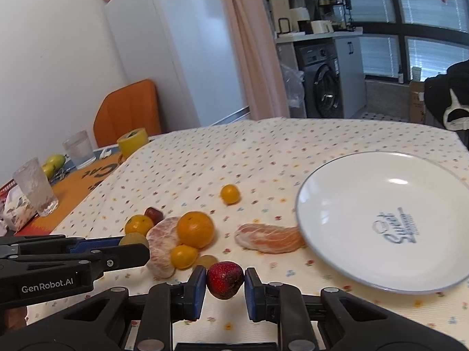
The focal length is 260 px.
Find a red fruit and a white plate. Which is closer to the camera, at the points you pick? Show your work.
Red fruit: pixel (224, 276), depth ≈ 13.1 cm
White plate: pixel (394, 222), depth ≈ 23.0 cm
Depths: 13.1 < 23.0
Closer to the camera: red fruit
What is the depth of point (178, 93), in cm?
104.0
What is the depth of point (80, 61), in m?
1.03
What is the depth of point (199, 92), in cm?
102.5
